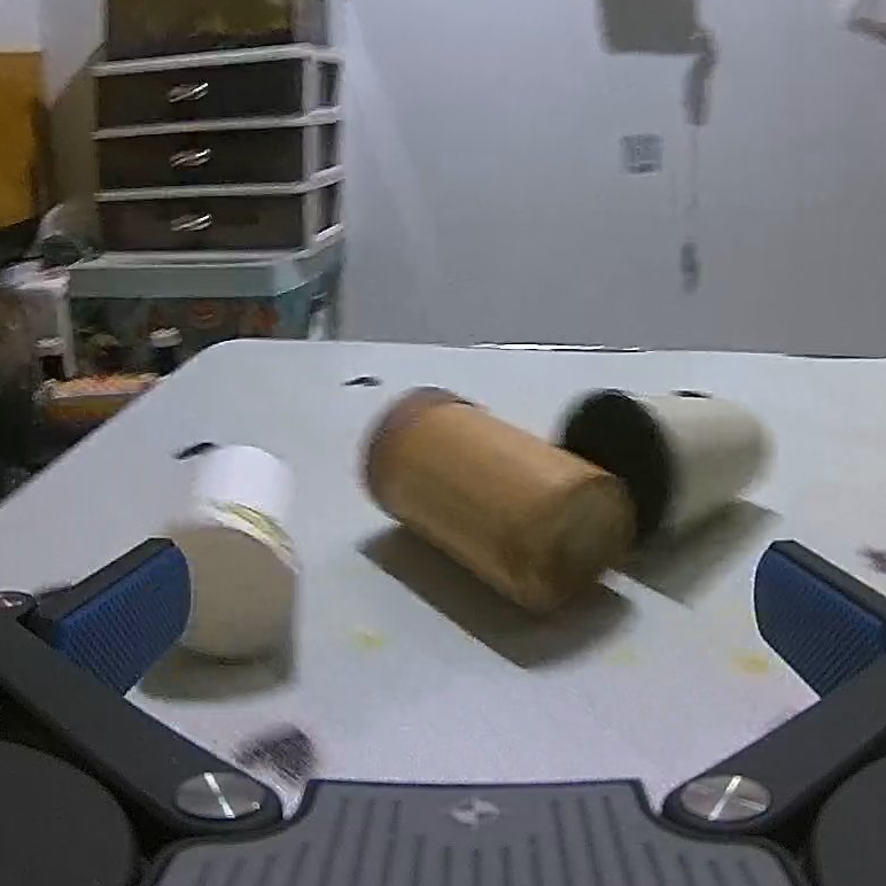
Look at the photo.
<question>Suppose the wooden cup at [503, 502] got nudged directly away from the white cup at [234, 543]. Would it move to the left or right in the image?</question>
<answer>right</answer>
<question>A gripper sweeps horizontally across the image from the right edge to the left edge. Which does it pass first, the white cup at [234, 543] or the wooden cup at [503, 502]?</question>
<answer>the wooden cup</answer>
